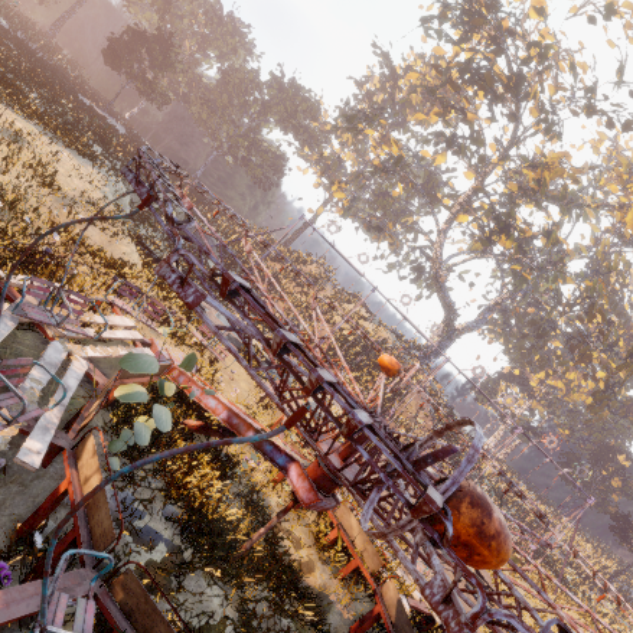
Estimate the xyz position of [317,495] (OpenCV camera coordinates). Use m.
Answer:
(-0.02, 2.65, 6.81)

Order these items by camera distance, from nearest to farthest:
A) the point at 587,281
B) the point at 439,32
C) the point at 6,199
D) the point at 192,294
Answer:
the point at 192,294 → the point at 6,199 → the point at 439,32 → the point at 587,281

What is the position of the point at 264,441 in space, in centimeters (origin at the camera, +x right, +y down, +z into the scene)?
(-92, 214, 776)

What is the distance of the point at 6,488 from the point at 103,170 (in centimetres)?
1628

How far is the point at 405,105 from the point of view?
56183 millimetres

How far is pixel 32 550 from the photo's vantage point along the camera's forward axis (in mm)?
5268

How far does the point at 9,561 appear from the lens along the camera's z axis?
500 centimetres

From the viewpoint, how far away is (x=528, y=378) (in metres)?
65.2

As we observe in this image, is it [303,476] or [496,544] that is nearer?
[496,544]

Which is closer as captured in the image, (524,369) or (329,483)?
(329,483)

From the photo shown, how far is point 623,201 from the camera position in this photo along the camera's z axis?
127 feet

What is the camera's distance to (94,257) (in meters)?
13.1

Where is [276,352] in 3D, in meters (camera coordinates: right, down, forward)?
(-0.24, 0.21, 2.60)

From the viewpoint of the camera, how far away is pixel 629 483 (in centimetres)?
5775

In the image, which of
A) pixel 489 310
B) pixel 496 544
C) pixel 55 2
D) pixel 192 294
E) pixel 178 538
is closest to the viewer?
pixel 496 544

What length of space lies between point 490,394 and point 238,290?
224ft

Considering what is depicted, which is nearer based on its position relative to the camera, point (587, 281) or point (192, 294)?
point (192, 294)

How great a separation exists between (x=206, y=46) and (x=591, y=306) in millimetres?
58676

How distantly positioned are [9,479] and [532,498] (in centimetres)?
6694

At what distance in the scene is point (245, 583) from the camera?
7.23 metres

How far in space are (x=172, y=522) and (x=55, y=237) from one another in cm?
809

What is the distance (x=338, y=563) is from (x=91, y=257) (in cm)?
1025

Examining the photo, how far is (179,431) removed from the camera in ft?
28.3
